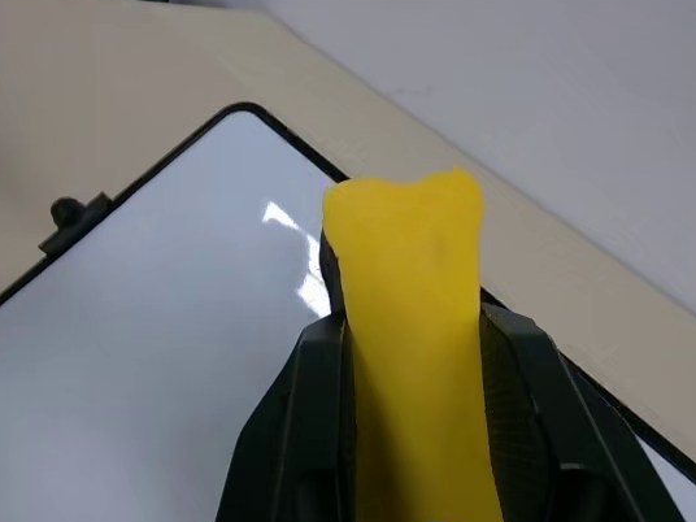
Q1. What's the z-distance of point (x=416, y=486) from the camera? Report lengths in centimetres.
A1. About 8.6 centimetres.

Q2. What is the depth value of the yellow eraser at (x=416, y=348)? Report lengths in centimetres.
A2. About 9.1 centimetres.

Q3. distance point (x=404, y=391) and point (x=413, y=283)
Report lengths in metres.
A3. About 0.020 metres.

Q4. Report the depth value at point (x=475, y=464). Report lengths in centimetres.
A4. About 8.8 centimetres.

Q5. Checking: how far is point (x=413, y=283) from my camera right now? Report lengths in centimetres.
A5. About 9.4 centimetres.

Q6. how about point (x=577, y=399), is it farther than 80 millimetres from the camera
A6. No.

